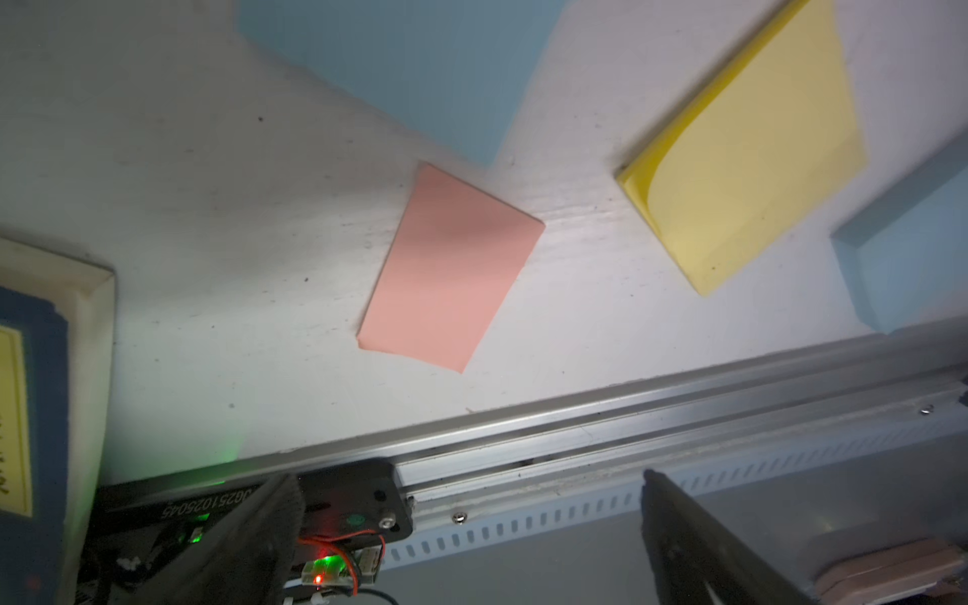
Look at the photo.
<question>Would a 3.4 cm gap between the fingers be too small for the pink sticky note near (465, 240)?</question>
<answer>Yes</answer>
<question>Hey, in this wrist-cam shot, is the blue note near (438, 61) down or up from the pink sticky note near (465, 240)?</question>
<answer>Up</answer>
